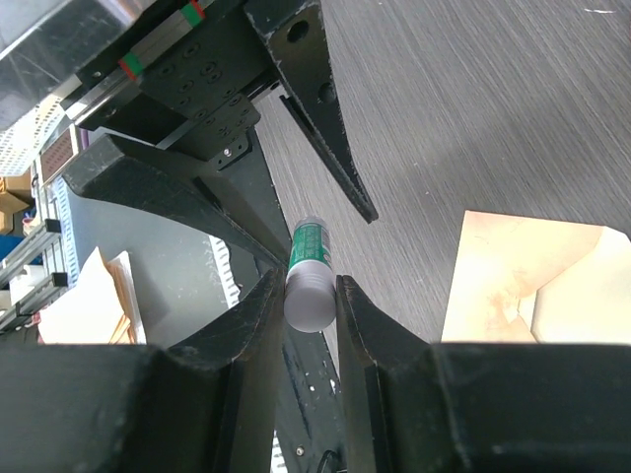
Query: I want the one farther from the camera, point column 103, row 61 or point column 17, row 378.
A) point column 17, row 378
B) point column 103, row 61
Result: B
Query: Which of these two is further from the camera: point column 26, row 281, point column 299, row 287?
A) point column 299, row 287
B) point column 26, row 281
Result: B
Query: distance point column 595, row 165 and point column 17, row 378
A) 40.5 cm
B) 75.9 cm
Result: A
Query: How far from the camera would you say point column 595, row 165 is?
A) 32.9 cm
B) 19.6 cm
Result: A
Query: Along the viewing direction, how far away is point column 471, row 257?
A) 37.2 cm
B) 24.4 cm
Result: A
